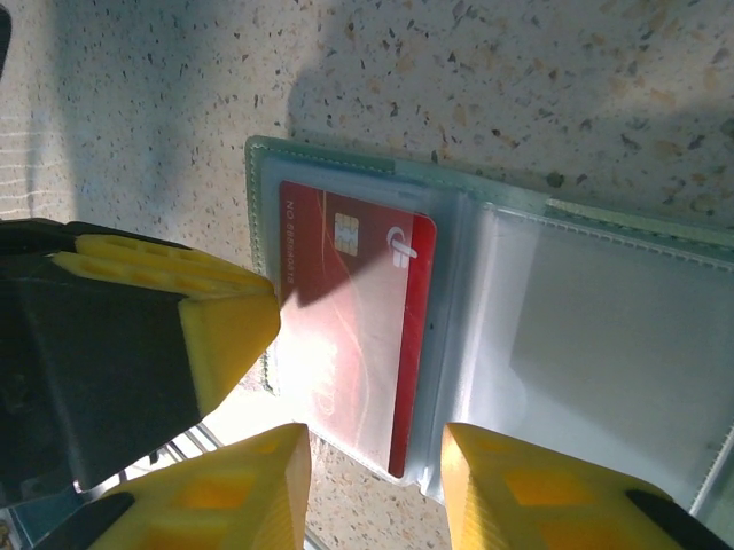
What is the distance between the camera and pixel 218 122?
6.69 inches

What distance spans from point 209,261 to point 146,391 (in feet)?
0.175

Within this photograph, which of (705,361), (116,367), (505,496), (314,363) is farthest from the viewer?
(314,363)

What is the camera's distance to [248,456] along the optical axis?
7.5 cm

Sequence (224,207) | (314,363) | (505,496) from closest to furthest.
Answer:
1. (505,496)
2. (314,363)
3. (224,207)

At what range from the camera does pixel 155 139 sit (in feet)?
0.673

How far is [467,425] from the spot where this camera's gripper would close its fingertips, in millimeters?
20

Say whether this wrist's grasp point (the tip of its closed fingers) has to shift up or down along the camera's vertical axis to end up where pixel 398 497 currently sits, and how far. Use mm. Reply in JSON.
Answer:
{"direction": "down", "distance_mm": 45}

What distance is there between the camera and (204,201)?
192mm

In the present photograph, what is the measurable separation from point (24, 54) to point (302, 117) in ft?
0.860

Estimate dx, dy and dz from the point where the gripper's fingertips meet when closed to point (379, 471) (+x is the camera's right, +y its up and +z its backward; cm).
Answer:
(0.2, -3.0, -5.7)

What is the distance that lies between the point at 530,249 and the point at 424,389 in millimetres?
50

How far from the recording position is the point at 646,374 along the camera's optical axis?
9.0 cm

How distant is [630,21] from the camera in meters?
0.081

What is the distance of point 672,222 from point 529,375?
0.148 ft

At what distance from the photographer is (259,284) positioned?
0.149 m

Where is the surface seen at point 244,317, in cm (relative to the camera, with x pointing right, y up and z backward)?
(-3.5, -1.1, -12.9)

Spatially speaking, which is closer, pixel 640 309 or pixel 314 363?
pixel 640 309

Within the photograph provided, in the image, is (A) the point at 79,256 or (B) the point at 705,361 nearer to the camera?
(B) the point at 705,361

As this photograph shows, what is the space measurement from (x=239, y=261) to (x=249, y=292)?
5.8 centimetres

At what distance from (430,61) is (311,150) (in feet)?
0.161

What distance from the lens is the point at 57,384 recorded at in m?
0.104

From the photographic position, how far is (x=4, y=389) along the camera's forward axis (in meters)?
0.101

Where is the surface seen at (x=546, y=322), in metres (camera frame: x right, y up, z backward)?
(0.040, -0.010, -0.101)

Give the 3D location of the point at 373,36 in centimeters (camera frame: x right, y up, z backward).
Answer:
(0.1, 6.3, -11.6)

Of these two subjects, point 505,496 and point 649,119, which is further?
point 649,119

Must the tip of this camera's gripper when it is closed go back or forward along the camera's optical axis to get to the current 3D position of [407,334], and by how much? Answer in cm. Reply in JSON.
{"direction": "forward", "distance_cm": 2.8}
